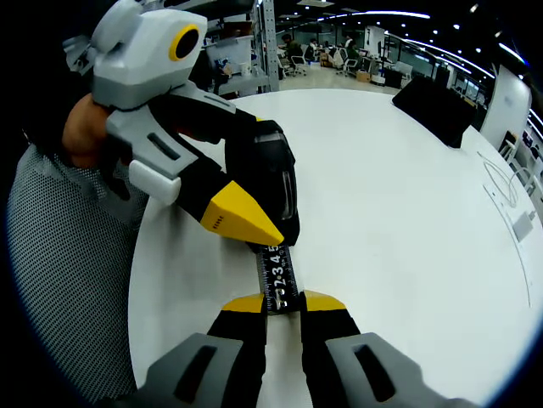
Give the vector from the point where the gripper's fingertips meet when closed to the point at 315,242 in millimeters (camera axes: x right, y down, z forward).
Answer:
(27, -33, 25)

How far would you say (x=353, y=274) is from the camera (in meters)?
0.130

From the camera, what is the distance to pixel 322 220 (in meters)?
0.164

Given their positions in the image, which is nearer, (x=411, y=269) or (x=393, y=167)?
(x=411, y=269)

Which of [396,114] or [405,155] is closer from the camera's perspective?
[405,155]

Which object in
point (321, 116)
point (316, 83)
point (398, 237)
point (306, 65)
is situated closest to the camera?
point (398, 237)

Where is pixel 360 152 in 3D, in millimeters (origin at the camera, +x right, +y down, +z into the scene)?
(114, -79, 226)

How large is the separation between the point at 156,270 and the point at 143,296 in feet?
0.103

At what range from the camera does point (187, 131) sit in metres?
0.138

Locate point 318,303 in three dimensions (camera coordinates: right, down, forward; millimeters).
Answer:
(22, 51, 88)

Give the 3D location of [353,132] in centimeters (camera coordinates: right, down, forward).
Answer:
(12.4, -12.8, 26.1)

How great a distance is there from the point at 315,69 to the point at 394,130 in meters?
5.255

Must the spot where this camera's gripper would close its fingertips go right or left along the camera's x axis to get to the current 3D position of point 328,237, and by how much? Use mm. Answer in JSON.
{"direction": "right", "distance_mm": 40}

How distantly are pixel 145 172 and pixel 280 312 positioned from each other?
0.120m

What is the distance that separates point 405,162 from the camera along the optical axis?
0.211 meters

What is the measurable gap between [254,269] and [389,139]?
289 mm

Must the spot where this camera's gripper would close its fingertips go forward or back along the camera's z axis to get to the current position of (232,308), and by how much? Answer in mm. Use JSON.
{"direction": "back", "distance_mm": 44}

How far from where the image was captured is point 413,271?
122 mm

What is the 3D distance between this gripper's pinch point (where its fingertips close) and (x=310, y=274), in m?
0.025

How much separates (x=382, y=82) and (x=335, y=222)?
499.4 cm

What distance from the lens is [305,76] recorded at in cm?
334.9

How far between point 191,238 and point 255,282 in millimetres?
79

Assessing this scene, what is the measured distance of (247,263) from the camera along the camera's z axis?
0.471ft

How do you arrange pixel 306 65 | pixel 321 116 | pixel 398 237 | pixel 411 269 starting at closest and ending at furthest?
pixel 411 269, pixel 398 237, pixel 321 116, pixel 306 65

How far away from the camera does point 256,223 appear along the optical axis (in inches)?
3.94

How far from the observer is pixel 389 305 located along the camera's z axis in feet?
0.357
